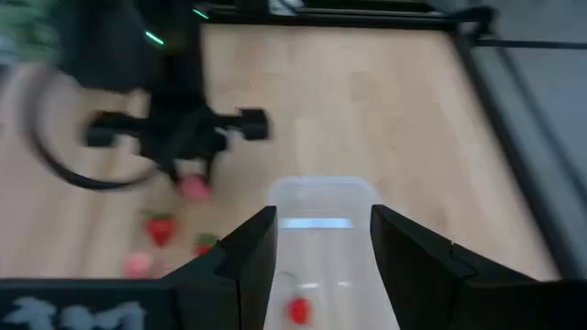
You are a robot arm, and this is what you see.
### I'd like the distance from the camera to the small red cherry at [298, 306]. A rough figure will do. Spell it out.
Twelve inches

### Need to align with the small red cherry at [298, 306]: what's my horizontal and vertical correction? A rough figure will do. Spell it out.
Zero inches left, seven inches down

